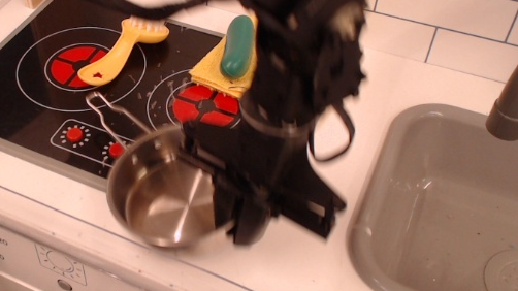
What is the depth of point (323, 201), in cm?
33.6
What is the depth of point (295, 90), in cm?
29.2
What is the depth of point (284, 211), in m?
0.36
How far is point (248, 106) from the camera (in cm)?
31.3
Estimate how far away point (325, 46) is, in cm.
26.4
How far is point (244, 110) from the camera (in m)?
0.31
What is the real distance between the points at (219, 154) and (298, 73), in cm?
10.3
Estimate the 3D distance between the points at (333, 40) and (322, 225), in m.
0.12
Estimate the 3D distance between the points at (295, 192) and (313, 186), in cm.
1.2
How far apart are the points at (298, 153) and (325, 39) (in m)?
0.11
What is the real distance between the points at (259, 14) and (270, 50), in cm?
1.7
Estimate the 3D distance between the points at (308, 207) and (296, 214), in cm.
0.8
